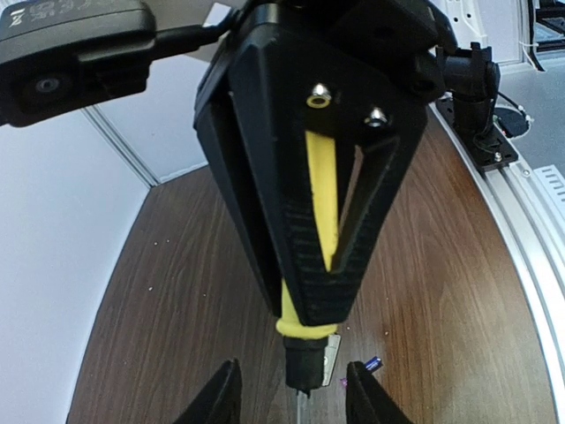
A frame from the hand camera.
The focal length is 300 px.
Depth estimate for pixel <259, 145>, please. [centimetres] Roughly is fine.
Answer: 7 centimetres
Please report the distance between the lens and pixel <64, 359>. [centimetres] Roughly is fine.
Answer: 42 centimetres
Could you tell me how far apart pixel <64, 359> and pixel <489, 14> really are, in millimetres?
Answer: 1093 millimetres
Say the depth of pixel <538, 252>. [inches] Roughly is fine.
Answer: 10 inches
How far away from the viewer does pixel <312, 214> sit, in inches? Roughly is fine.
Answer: 3 inches
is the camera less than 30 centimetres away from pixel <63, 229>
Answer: nope
